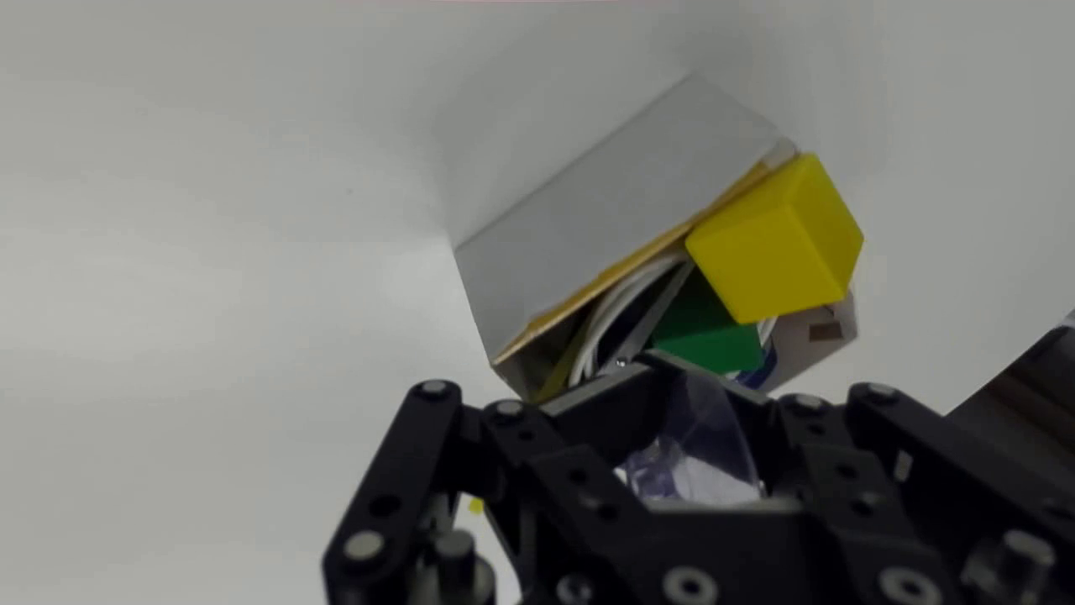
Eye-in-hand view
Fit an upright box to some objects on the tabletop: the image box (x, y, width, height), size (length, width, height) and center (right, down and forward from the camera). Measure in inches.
1. gray cardboard box: [455, 75, 340, 316]; [6.7, 0.5, 3.8]; [1.2, -2.0, 12.0] in

